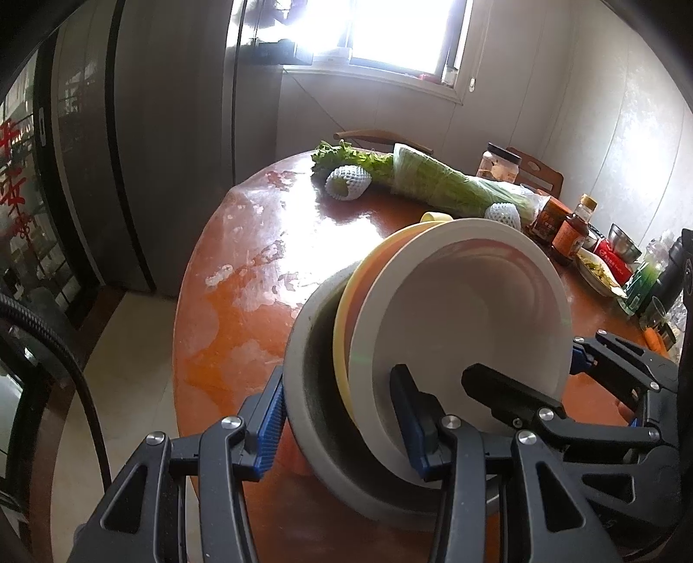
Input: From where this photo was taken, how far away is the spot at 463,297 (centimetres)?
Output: 11.9
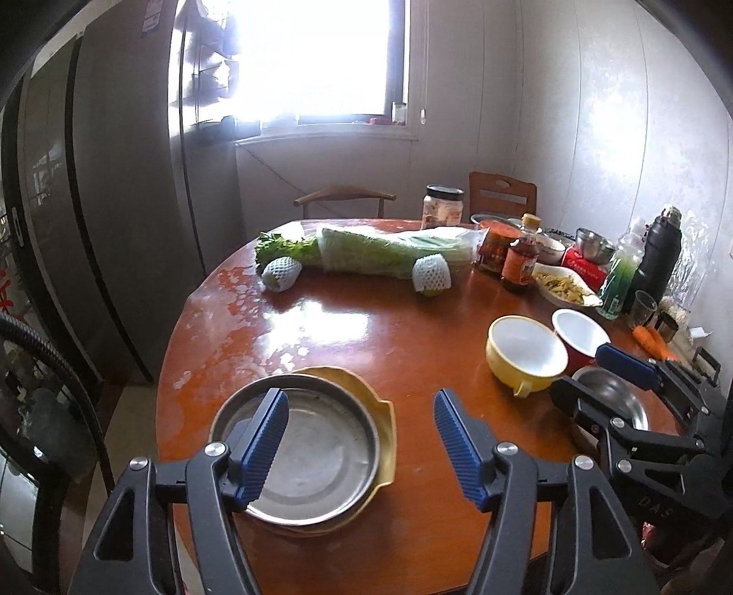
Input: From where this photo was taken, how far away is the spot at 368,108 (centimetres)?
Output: 116.1
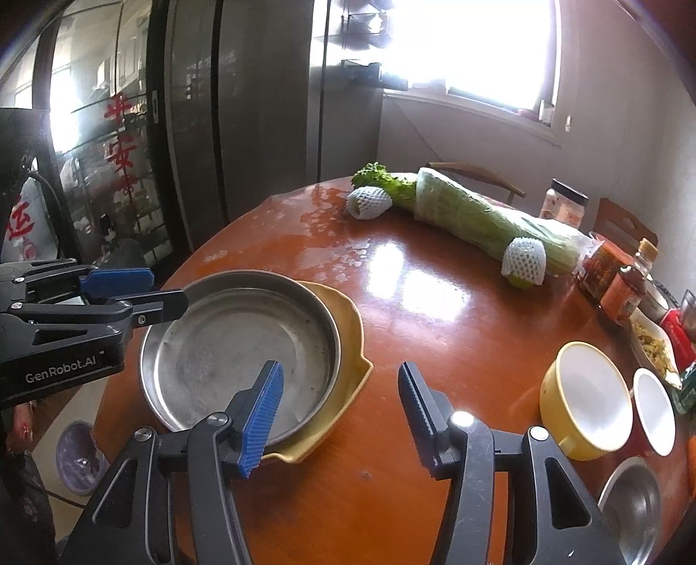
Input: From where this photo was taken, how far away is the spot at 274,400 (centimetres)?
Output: 10.3
